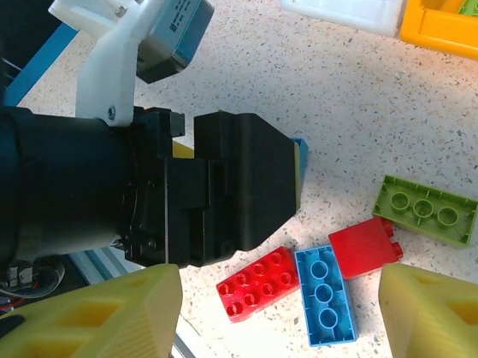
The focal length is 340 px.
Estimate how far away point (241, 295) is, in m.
0.255
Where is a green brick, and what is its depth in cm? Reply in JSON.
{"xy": [441, 214], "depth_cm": 22.9}
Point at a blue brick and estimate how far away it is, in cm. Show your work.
Position in the image: (326, 298)
Edges: (303, 299), (347, 292)
Size in the image = √((347 - 303)² + (299 - 292)²) = 45 px
Physical size ≈ 3.1 cm
Depth = focal length · physical size / size in the image = 340 · 3.1 / 45 = 23.4 cm
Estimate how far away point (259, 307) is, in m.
0.247
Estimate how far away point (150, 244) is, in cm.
12.8
